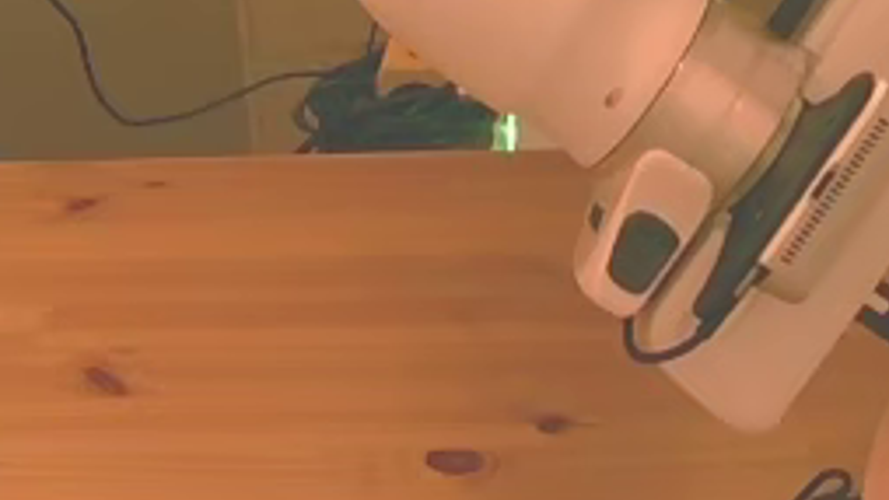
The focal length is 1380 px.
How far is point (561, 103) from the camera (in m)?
0.532
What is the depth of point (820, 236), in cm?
55.3
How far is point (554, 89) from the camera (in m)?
0.527
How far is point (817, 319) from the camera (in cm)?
55.9
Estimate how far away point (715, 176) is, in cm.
52.6
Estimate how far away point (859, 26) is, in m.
0.538
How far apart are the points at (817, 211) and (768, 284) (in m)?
0.035
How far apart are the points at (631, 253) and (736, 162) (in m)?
0.053
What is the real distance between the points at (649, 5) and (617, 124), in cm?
4.6
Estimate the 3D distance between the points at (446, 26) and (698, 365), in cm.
17.1
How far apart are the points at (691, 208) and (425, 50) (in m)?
0.119
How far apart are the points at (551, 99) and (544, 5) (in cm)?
3.9
